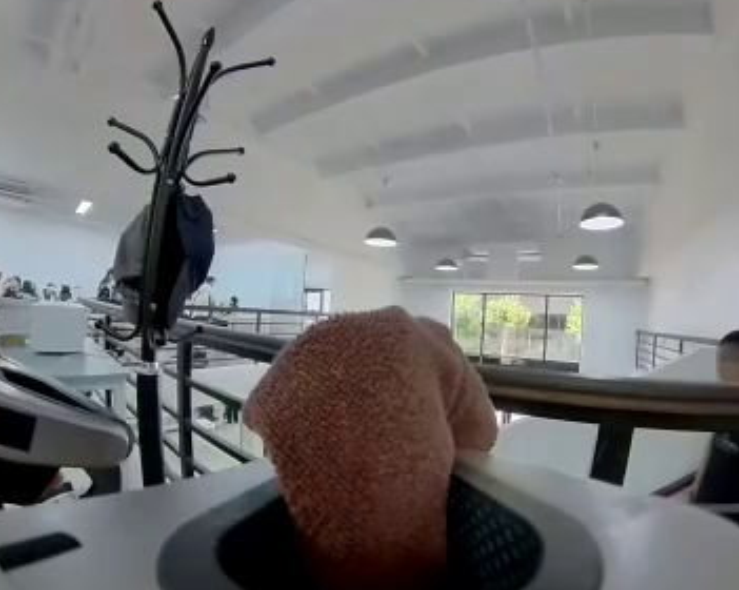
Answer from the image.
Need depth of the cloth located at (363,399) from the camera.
0.074 m
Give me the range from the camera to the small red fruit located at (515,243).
This image doesn't seem to have a small red fruit in it.
